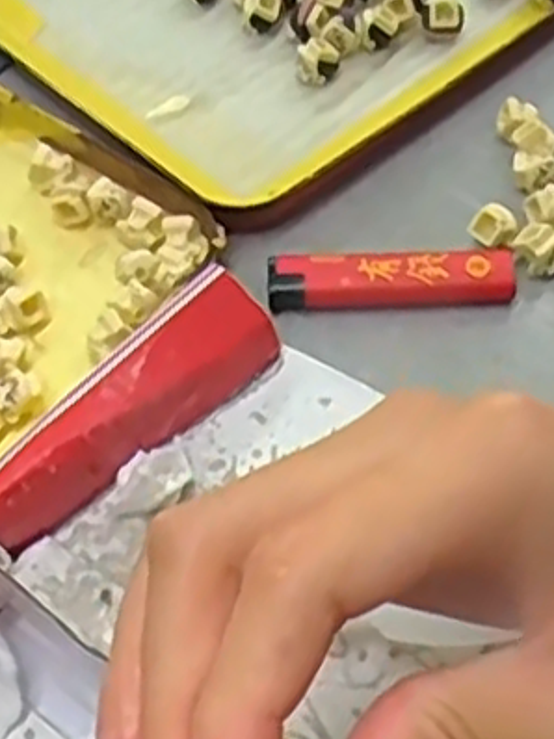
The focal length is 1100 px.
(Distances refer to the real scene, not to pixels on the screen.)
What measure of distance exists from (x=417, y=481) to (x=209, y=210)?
0.212 meters

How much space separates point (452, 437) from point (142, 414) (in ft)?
0.511

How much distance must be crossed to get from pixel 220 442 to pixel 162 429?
0.058ft

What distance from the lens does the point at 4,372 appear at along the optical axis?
1.108 feet

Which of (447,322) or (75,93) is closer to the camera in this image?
(447,322)

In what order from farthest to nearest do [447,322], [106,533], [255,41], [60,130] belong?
[255,41], [60,130], [447,322], [106,533]

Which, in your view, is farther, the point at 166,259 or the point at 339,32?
the point at 339,32

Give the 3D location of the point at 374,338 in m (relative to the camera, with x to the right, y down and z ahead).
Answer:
(0.031, -0.010, 0.347)

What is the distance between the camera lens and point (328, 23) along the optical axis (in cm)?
41.7

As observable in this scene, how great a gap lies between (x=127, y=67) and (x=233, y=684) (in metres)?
0.308

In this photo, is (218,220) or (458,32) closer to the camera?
(218,220)

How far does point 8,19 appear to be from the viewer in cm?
44.4

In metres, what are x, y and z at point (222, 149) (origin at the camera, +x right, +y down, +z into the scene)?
(-0.020, -0.080, 0.397)

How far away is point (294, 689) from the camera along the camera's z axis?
6.36 inches

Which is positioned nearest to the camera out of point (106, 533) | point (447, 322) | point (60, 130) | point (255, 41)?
point (106, 533)

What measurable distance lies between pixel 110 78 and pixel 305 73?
0.245 ft

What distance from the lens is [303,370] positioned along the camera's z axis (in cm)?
34.2

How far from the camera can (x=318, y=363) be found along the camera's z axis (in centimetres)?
34.3

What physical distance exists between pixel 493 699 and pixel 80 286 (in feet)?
0.747

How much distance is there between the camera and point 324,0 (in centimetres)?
43.3

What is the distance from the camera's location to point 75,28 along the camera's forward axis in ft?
1.433

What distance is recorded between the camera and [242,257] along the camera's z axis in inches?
14.57

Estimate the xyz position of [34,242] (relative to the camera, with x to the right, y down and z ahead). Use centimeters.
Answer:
(-8.4, -4.4, 37.6)
